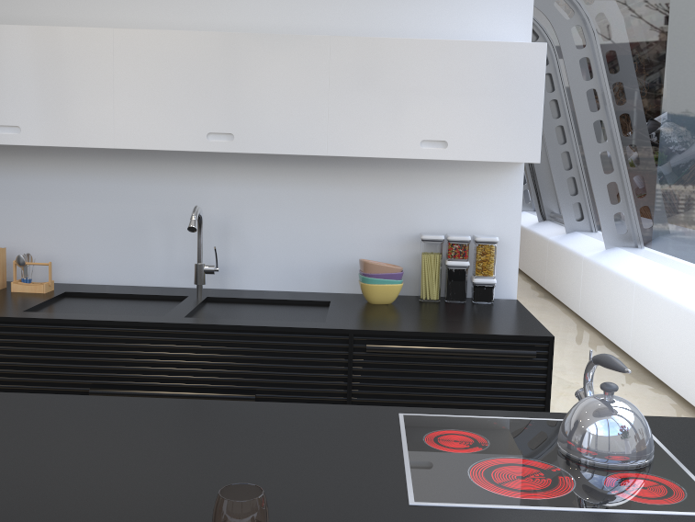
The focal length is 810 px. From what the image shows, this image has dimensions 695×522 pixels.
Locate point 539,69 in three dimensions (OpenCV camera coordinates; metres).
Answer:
(0.83, -0.83, 3.49)

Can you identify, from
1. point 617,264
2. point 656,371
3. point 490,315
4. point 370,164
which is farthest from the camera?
point 617,264

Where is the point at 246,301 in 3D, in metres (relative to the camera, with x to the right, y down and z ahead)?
(-0.46, 0.19, 3.76)

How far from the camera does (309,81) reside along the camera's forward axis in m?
3.52

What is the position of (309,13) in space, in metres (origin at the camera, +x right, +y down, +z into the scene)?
(-0.18, -1.16, 3.81)

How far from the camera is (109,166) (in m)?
3.93

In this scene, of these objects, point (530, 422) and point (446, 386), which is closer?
point (530, 422)

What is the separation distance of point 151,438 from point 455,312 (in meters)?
1.90

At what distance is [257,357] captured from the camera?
3204 mm

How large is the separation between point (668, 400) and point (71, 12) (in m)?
4.25

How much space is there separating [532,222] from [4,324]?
28.2 feet

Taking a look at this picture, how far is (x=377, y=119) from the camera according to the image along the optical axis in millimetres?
3532

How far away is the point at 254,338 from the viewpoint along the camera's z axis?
3.20 meters

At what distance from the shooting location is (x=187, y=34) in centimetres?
351

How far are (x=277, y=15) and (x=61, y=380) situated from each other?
6.24ft

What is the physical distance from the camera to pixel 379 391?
3.21 metres

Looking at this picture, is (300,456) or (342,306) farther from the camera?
(342,306)

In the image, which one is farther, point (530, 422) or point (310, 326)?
point (310, 326)

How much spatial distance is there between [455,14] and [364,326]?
1.59 m

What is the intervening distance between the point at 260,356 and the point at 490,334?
2.97 ft

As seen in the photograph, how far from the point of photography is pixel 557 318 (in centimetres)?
791

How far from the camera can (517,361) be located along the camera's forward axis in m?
3.19

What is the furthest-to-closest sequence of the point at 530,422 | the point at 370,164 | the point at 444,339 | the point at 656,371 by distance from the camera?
1. the point at 656,371
2. the point at 370,164
3. the point at 444,339
4. the point at 530,422
